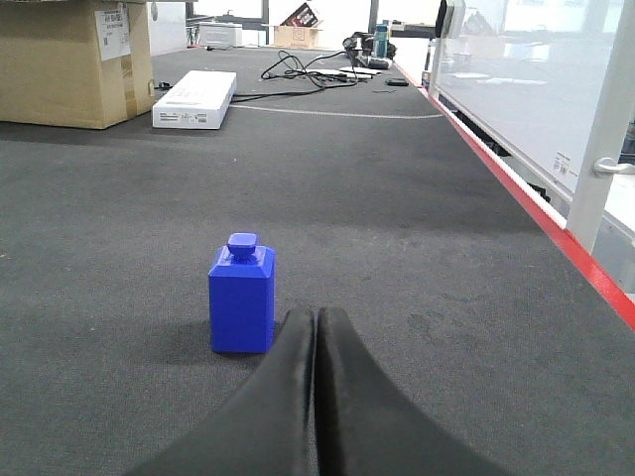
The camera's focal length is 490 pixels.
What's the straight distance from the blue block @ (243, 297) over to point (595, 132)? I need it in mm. About 501mm
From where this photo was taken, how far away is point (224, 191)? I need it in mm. About 723mm
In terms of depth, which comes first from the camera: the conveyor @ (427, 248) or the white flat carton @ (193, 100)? The conveyor
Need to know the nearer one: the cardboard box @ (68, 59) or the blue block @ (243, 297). The blue block
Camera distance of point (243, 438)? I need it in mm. About 69mm
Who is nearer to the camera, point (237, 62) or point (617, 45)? Point (617, 45)
